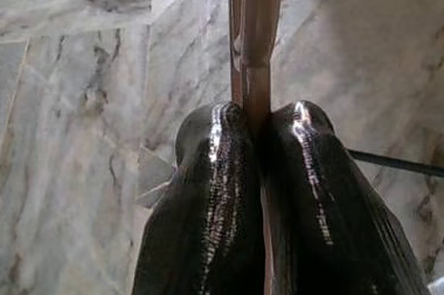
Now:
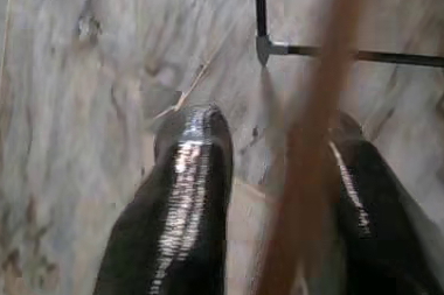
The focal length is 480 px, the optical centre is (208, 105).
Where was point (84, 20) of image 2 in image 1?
[92, 89]
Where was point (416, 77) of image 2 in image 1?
[399, 180]
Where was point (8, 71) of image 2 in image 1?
[12, 129]
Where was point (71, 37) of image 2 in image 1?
[78, 104]
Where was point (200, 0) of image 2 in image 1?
[203, 83]
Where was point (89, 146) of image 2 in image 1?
[82, 212]
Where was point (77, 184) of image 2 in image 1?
[65, 249]
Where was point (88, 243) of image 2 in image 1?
out of view
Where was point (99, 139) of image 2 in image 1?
[93, 206]
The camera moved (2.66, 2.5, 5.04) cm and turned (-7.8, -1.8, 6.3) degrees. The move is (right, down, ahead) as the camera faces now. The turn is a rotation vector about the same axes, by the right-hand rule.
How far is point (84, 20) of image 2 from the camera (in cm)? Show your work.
In image 1: (92, 89)
Lens distortion: small
Corrected for the turn = (92, 89) rotated by (7.8, 1.8, -6.3) degrees = (102, 36)
Shift in x = 102 - 84 = 18 px
Pixels from centre = 102 - 208 = -106 px
Depth = (focal length * move right - pixels from centre * move ahead) / shift = (480 * 2.66 - (-106) * 5.04) / 18 = (1276.8 - (-534.24)) / 18 = 1811.04 / 18 = 100.6 cm
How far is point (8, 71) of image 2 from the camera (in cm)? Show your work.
In image 1: (12, 129)
Lens distortion: small
Corrected for the turn = (12, 129) rotated by (7.8, 1.8, -6.3) degrees = (30, 84)
Shift in x = 30 - 8 = 22 px
Pixels from centre = 30 - 208 = -178 px
Depth = (focal length * move right - pixels from centre * move ahead) / shift = (480 * 2.66 - (-178) * 5.04) / 22 = (1276.8 - (-897.12)) / 22 = 2173.92 / 22 = 98.8 cm
